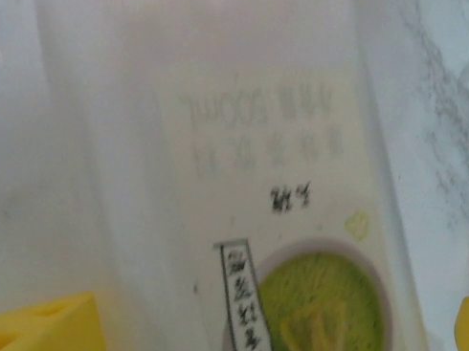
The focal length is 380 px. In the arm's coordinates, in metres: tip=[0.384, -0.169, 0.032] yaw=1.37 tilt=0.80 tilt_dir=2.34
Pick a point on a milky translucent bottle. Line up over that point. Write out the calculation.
Milky translucent bottle: pixel (263, 161)
Where the gripper would land: (251, 302)
Gap right in the image ≈ 0.003 m
Gap up in the image ≈ 0.044 m
Image right, in the arm's axes = (cos(yaw), sin(yaw)) = (cos(1.37), sin(1.37)) = (0.199, 0.980)
Image up, in the arm's axes = (-sin(yaw), cos(yaw)) = (-0.980, 0.199)
Move = gap right × image right + gap up × image up = 0.003 × (0.199, 0.980) + 0.044 × (-0.980, 0.199) = (-0.043, 0.012) m
Goal = tip + move = (0.384, -0.169) + (-0.043, 0.012) = (0.341, -0.157) m
Length of the move = √((-0.043)² + 0.012²) = 0.045 m
Lined up to begin with (within 0.02 m)? 0.045 ≥ 0.02, so no
